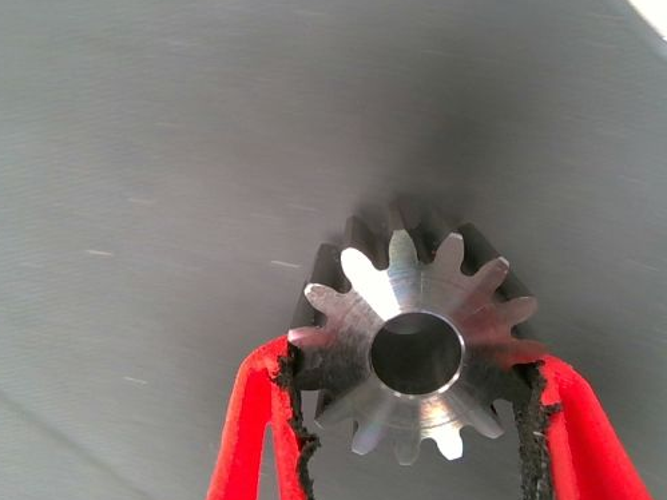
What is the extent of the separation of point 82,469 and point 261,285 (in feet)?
0.221

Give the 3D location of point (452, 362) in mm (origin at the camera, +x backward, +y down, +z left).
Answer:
(-83, 18, -19)

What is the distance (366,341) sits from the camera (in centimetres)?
8.2

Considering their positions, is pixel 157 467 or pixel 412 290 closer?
pixel 412 290

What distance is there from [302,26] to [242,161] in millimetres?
31

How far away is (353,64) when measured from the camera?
0.108 m

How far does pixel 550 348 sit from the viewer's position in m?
0.121

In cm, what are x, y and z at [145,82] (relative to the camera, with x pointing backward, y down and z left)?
(-11.1, -3.6, 4.0)

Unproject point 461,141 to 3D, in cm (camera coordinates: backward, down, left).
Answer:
(-11.1, -2.4, -2.8)

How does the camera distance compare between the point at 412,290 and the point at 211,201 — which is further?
the point at 211,201

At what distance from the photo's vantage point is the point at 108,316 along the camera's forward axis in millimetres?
124

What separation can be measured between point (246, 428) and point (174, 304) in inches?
2.20

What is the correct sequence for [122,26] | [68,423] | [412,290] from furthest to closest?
[68,423], [122,26], [412,290]

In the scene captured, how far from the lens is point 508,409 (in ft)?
0.359

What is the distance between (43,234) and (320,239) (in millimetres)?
63

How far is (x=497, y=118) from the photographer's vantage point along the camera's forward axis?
0.109 m

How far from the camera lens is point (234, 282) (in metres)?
0.120

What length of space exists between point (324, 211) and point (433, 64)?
0.129ft

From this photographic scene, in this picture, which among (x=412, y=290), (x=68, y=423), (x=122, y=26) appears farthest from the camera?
(x=68, y=423)

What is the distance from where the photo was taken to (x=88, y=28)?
0.108 metres

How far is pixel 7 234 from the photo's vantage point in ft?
0.393

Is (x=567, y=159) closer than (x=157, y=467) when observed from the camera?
Yes
